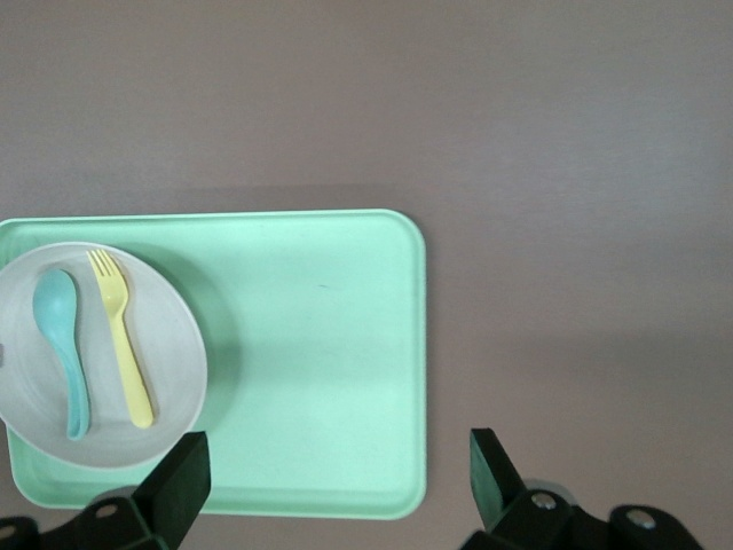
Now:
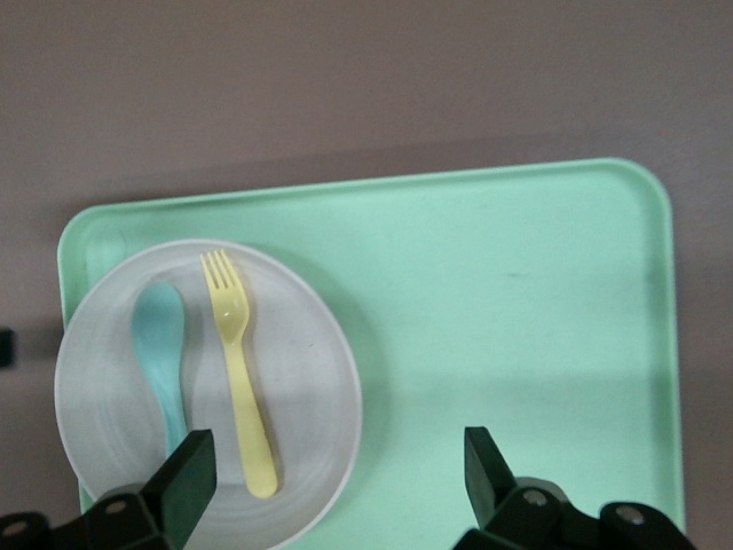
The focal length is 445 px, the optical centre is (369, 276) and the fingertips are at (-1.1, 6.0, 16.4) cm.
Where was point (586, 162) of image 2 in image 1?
[370, 211]
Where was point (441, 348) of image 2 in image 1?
[273, 328]
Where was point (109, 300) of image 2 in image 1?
[14, 282]
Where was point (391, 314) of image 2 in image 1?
[237, 303]
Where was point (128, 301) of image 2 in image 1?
[31, 283]
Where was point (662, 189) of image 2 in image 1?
[419, 233]
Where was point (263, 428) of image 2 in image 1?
[141, 379]
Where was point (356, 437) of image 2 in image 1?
[204, 385]
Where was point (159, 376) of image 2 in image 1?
[59, 341]
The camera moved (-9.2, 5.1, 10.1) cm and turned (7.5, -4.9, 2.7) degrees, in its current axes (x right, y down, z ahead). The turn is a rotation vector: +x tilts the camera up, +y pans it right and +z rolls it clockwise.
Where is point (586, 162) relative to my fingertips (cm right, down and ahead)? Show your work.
Match in image 1: (370, 211)
Lens distortion: small
With the camera's turn undone = (370, 211) rotated by (-7.5, 4.9, -2.7) degrees = (406, 269)
Parallax in x = 406 - 586 = -180 px
Pixels from centre = 406 - 369 = 37 px
Depth = (focal length * move right - pixels from centre * move ahead) / parallax = (445 * (-9.2) - 37 * 10.1) / (-180) = (-4094 - 373.7) / (-180) = -4467.7 / (-180) = 24.8 cm
Right of the camera ~ 12.2 cm
Down from the camera ~ -6.5 cm
Offset = (right, down, depth) - fingertips = (12.2, -6.5, 24.8) - (-1.1, 6.0, 16.4) = (13.3, -12.5, 8.4) cm
If I closed now, would that point be between the fingertips? no
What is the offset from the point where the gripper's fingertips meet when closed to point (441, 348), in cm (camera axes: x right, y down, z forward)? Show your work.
Match in image 1: (273, 328)
Lens distortion: small
With the camera's turn undone = (273, 328) rotated by (-7.5, 4.9, -2.7) degrees = (314, 391)
Parallax in x = 314 - 441 = -127 px
Pixels from centre = 314 - 369 = -55 px
Depth = (focal length * move right - pixels from centre * move ahead) / parallax = (445 * (-9.2) - (-55) * 10.1) / (-127) = (-4094 - (-555.5)) / (-127) = -3538.5 / (-127) = 27.9 cm
Right of the camera = (x - centre x) * depth / focal length = (441 - 369) * 27.9 / 445 = 4.5 cm
Down from the camera = (y - centre y) * depth / focal length = (348 - 276) * 27.9 / 445 = 4.5 cm
Offset = (right, down, depth) - fingertips = (4.5, 4.5, 27.9) - (-1.1, 6.0, 16.4) = (5.6, -1.5, 11.5) cm
If I closed now, would that point be between the fingertips? no
